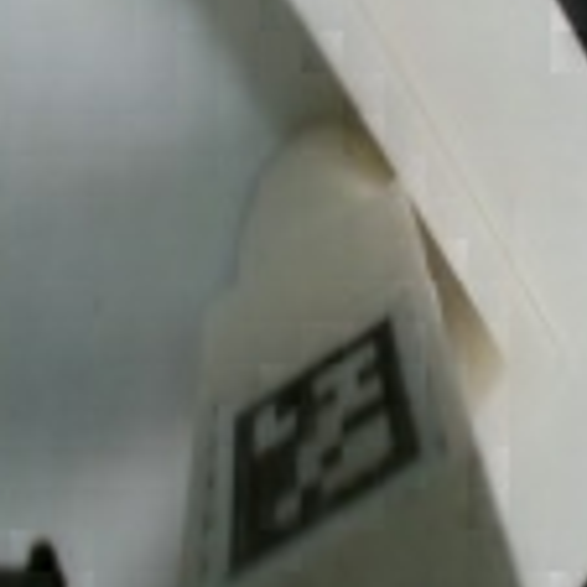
Between pixel column 12, row 459 and pixel column 407, row 361, what's closest to the camera? Answer in JSON.
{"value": "pixel column 407, row 361"}
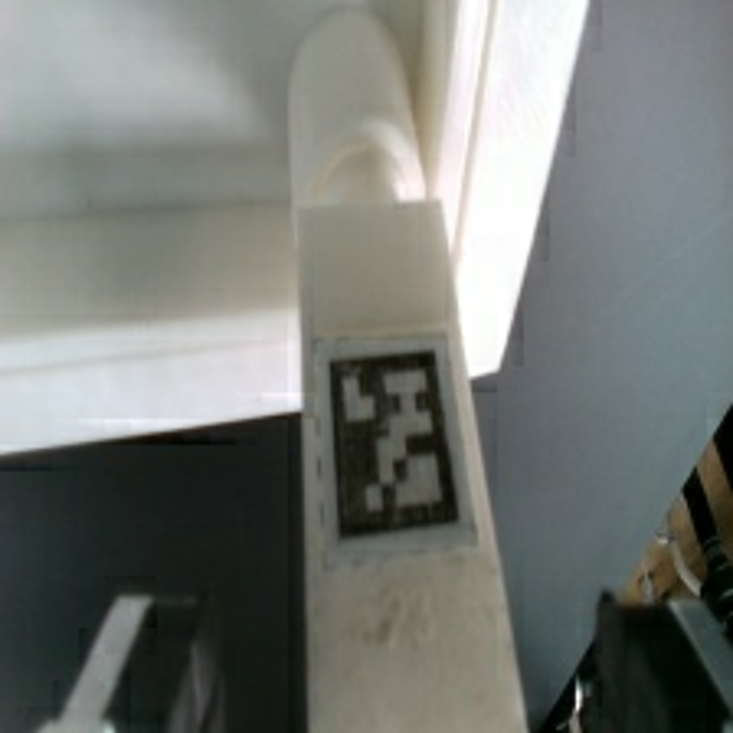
Between pixel column 571, row 191 and pixel column 361, row 233, what's closest to the camera? Answer in JSON.
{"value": "pixel column 361, row 233"}
